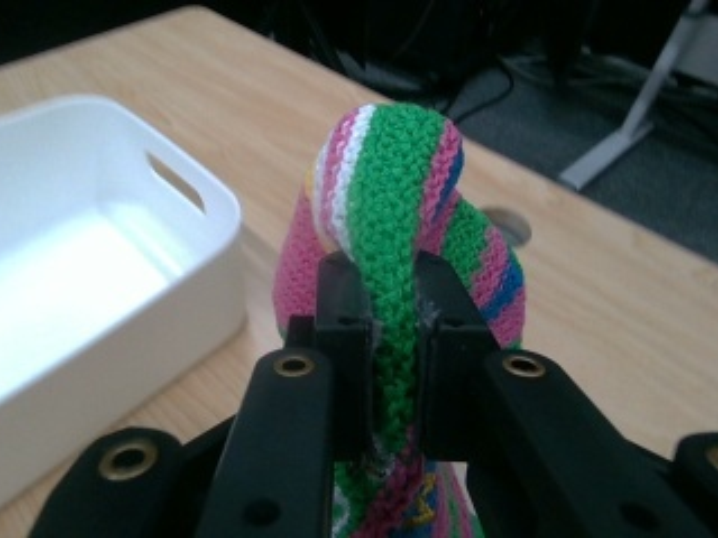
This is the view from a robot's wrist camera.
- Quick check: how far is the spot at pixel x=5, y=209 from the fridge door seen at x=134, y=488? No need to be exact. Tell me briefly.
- I can't find the fridge door in this picture.
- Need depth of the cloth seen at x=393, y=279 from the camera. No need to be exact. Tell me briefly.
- The range from the camera to the cloth seen at x=393, y=279 is 92 millimeters.
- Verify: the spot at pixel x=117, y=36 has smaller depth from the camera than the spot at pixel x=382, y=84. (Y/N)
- Y
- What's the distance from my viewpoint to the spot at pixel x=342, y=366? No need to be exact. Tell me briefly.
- The range from the camera to the spot at pixel x=342, y=366 is 75 millimeters.
